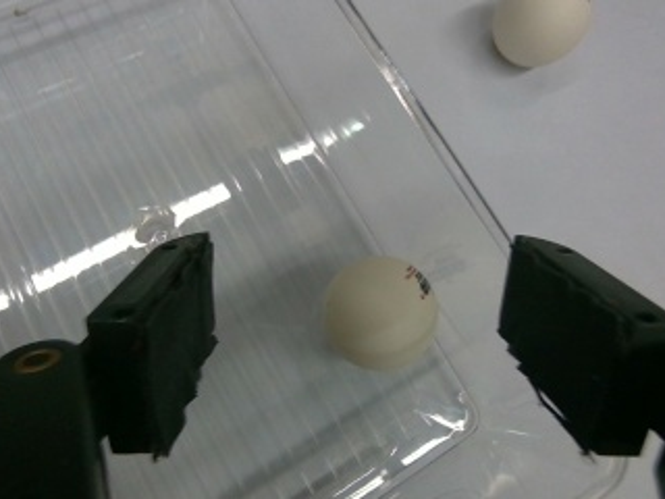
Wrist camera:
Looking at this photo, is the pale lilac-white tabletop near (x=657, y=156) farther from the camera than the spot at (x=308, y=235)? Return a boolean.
true
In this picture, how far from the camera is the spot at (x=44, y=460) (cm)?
I'd estimate 5cm.
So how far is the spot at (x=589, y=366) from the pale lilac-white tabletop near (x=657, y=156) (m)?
About 0.19m apart.
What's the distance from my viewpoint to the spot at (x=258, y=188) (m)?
It's about 0.19m away.
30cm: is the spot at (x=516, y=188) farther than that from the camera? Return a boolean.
false
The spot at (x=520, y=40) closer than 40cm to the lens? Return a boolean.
true
